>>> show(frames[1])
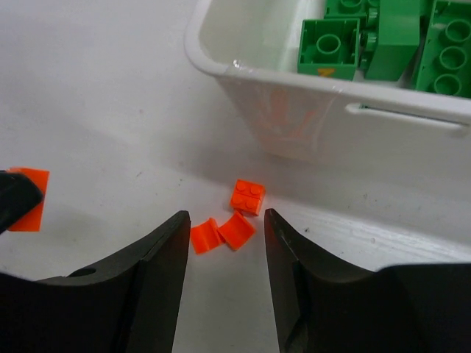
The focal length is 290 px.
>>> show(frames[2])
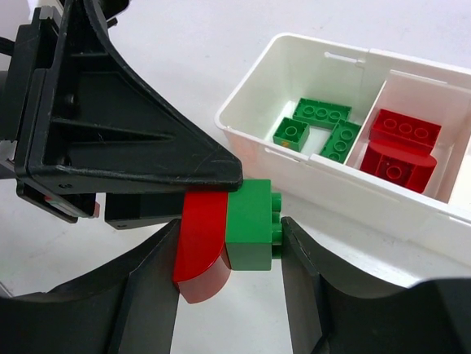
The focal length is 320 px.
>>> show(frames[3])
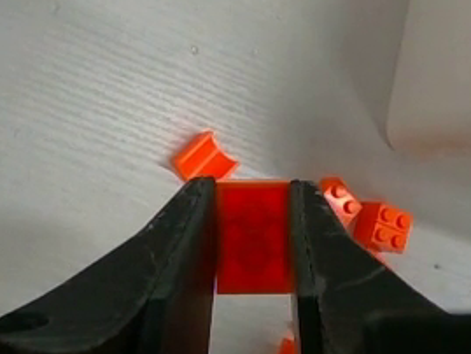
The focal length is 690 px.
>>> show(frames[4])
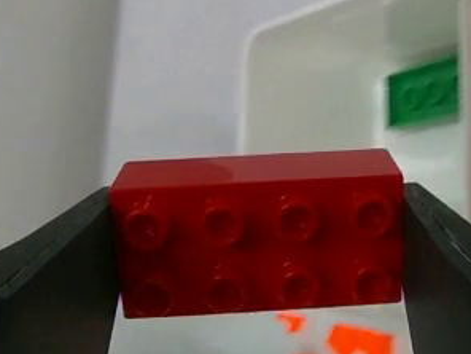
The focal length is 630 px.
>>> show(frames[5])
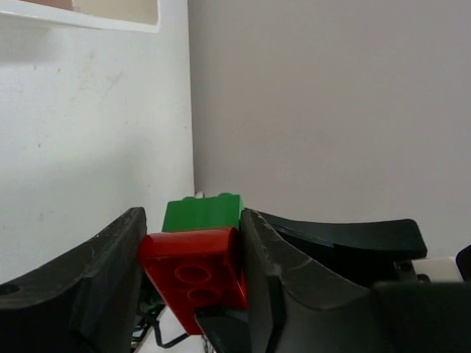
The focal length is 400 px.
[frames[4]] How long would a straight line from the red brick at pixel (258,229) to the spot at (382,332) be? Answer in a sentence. The red brick at pixel (258,229) and the spot at (382,332) are 24.6cm apart.
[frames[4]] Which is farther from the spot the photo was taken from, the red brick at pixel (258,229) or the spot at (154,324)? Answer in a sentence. Of the two, the red brick at pixel (258,229) and the spot at (154,324), the farther is the spot at (154,324).
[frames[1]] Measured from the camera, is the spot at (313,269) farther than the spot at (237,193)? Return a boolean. false
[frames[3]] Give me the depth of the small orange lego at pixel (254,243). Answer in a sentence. Looking through the camera, the small orange lego at pixel (254,243) is about 14.3cm away.
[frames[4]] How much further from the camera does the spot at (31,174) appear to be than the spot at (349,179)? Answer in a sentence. The spot at (31,174) is more remote from the camera than the spot at (349,179) by 61.5cm.
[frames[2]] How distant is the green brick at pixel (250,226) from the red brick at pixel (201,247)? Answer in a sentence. The red brick at pixel (201,247) and the green brick at pixel (250,226) are 2.1cm apart.
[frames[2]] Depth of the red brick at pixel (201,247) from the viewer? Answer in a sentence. The distance between the lens and the red brick at pixel (201,247) is 12.8cm.
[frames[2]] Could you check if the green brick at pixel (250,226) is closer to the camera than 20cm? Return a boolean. true
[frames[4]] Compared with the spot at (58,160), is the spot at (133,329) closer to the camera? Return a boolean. true
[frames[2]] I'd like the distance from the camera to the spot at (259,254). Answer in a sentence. The z-distance from the camera to the spot at (259,254) is 13.3cm.
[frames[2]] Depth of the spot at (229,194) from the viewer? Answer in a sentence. The camera sees the spot at (229,194) at a depth of 14.1cm.
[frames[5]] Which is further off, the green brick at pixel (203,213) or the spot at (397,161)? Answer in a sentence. Of the green brick at pixel (203,213) and the spot at (397,161), the one with the larger depth is the spot at (397,161).
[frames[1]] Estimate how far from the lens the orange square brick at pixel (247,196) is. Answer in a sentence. The depth of the orange square brick at pixel (247,196) is 16.0cm.
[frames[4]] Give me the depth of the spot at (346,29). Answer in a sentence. Looking through the camera, the spot at (346,29) is about 30.3cm away.
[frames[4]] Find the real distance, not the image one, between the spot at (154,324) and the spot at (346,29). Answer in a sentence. The spot at (154,324) and the spot at (346,29) sit about 37.0cm from each other.
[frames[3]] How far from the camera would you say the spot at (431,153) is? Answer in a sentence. The distance between the lens and the spot at (431,153) is 25.1cm.
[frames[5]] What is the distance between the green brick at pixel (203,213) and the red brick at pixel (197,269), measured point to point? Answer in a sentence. The green brick at pixel (203,213) and the red brick at pixel (197,269) are 2.7cm apart.
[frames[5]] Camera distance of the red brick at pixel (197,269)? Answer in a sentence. From where the picture was taken, the red brick at pixel (197,269) is about 13.5cm away.
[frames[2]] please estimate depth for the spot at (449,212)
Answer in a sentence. The depth of the spot at (449,212) is 21.5cm.
